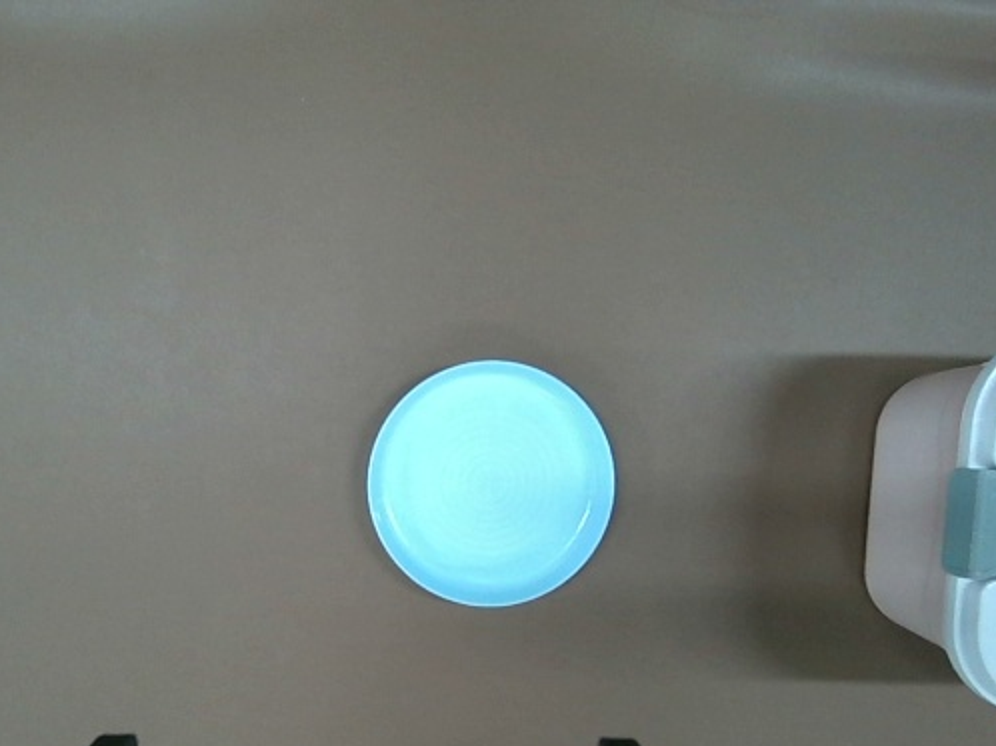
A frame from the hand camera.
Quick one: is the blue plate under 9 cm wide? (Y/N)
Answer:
N
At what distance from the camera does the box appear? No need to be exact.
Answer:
45 cm
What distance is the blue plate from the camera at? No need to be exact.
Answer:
60 cm
